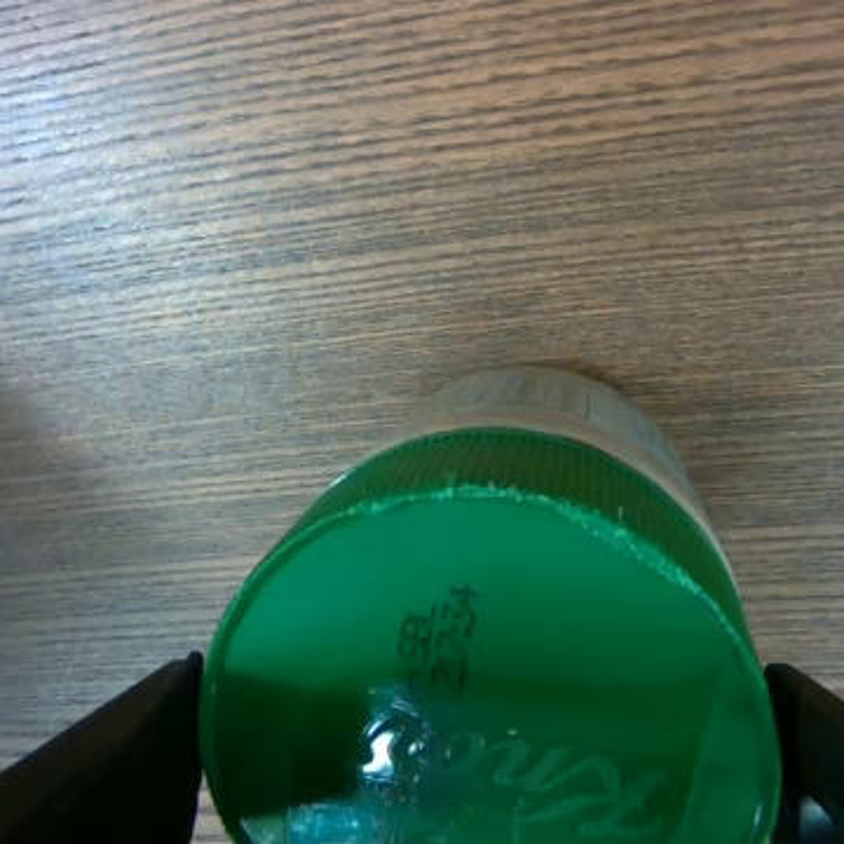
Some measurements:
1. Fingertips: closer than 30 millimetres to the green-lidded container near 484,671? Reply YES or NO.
YES
